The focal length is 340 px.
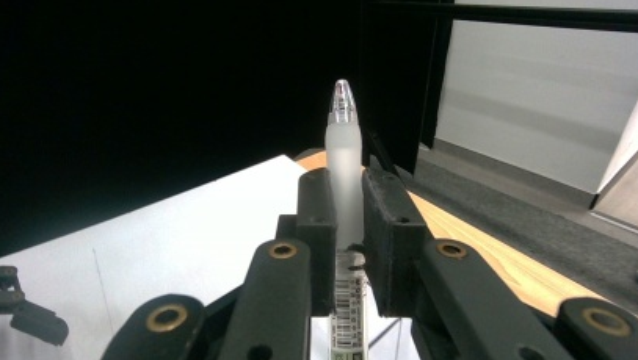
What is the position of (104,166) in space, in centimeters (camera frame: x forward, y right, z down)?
(80.4, -51.3, -3.2)

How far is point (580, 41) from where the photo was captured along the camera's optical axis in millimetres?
1213

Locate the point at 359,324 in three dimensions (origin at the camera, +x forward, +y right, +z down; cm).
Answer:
(8.8, 1.0, 3.7)

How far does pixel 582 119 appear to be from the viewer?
51.12 inches

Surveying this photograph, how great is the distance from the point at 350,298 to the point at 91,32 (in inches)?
33.12

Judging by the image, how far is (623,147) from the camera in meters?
1.321

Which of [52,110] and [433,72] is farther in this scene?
[433,72]

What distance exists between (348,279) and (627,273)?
1.477 meters

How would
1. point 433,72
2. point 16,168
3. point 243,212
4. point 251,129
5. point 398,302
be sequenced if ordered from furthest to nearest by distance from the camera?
point 433,72 → point 251,129 → point 16,168 → point 243,212 → point 398,302

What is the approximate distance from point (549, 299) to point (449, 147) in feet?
5.256

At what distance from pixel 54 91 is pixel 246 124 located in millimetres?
472

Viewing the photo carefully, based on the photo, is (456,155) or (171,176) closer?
(171,176)

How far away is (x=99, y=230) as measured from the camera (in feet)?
1.409

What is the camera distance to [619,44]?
1.136 m

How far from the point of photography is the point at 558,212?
1403 millimetres

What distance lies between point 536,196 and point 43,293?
170.0 centimetres

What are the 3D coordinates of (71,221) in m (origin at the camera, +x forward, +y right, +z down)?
(0.805, -0.593, 0.100)

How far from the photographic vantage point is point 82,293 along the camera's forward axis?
34.5cm

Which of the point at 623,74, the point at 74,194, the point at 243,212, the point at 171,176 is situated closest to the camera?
the point at 243,212

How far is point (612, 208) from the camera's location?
1.381m

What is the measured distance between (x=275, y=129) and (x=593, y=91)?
116.1 cm

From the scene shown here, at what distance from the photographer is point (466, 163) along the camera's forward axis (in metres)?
1.768

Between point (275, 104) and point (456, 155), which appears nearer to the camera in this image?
point (275, 104)
